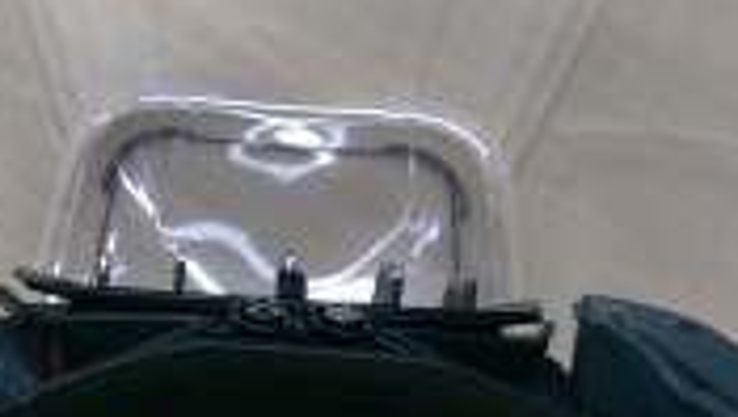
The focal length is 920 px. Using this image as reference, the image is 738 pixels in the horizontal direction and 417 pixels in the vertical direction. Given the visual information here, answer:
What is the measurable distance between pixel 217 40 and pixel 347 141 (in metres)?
0.058

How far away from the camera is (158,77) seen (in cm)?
28.8

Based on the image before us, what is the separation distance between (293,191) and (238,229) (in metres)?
0.021

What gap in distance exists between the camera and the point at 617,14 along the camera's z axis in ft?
1.065

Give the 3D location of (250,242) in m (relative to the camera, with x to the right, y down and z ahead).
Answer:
(-0.034, 0.010, 0.258)

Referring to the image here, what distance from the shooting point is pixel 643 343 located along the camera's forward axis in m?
0.092

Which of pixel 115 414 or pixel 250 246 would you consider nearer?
pixel 115 414

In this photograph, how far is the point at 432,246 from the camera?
0.872ft

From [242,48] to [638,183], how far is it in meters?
0.126

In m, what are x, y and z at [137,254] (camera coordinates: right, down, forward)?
(-0.065, 0.013, 0.250)

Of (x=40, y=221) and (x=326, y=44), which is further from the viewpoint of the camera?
(x=326, y=44)

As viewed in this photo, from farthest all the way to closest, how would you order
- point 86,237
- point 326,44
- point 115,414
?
point 326,44, point 86,237, point 115,414

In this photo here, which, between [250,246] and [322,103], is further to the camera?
[322,103]

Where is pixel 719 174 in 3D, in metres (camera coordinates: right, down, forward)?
(0.099, -0.009, 0.291)

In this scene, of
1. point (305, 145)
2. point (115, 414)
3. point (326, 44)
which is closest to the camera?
point (115, 414)

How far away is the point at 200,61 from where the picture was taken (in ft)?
0.963

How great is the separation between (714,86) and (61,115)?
0.661 feet

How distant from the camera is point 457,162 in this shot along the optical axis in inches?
11.14

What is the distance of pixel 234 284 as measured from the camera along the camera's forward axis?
249 mm

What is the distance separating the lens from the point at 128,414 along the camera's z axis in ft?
0.227

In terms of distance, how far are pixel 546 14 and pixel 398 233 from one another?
101 mm

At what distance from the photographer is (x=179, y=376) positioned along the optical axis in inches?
2.72

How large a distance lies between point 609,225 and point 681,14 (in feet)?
0.296
